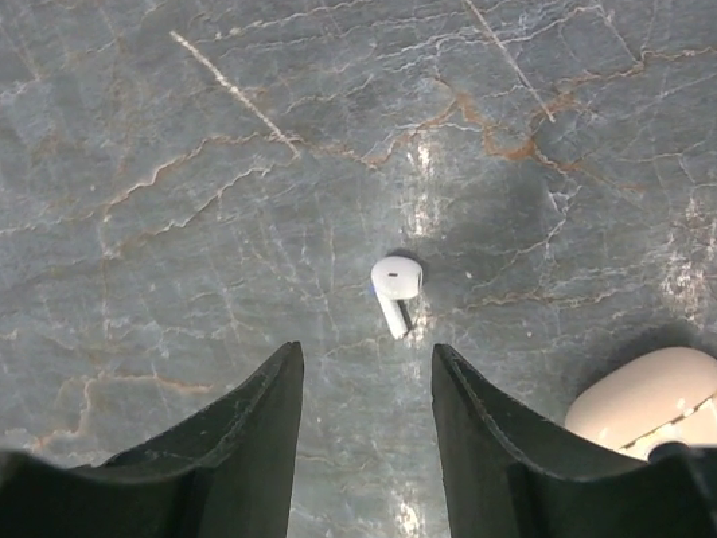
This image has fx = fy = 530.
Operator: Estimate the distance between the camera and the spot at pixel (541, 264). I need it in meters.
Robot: 0.174 meters
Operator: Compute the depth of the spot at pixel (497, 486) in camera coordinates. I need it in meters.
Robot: 0.070 meters
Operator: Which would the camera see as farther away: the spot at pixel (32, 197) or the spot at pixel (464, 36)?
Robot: The spot at pixel (32, 197)
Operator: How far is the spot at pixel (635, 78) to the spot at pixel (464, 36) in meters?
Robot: 0.052 meters
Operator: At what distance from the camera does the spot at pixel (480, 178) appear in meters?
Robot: 0.174 meters
